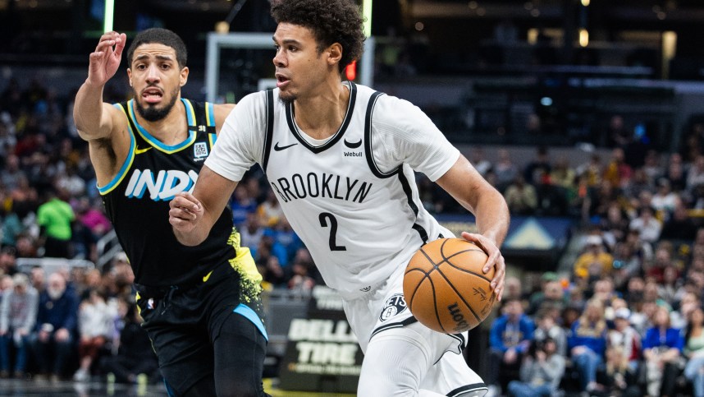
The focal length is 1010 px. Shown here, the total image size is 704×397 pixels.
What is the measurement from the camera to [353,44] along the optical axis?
15.7ft

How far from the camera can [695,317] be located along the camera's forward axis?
12.8 meters

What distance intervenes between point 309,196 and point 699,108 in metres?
20.9

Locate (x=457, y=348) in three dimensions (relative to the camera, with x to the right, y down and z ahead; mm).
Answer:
(505, 715, 4852)

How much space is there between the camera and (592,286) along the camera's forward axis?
15.0 meters

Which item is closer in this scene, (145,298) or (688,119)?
(145,298)

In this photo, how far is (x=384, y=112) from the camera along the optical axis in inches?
184

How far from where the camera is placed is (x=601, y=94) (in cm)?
2341

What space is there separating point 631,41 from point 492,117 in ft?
33.1

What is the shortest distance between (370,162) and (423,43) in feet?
74.9

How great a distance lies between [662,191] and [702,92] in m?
6.69

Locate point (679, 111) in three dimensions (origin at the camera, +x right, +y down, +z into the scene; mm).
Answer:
(7646, -2029, 23641)

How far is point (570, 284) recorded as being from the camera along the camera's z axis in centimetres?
1584

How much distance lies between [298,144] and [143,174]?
41.7 inches

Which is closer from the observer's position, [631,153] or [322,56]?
[322,56]

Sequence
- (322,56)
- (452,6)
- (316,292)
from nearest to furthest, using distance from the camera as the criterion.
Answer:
(322,56) → (316,292) → (452,6)

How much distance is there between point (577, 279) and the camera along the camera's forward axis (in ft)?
50.4

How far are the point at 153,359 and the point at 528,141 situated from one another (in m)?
10.8

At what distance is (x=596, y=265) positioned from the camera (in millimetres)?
15695

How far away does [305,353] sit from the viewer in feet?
39.5

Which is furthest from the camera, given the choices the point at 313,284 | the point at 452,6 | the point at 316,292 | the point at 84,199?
the point at 452,6

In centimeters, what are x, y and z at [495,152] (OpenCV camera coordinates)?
(317, -102, 2244)

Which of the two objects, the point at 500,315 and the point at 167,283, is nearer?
the point at 167,283
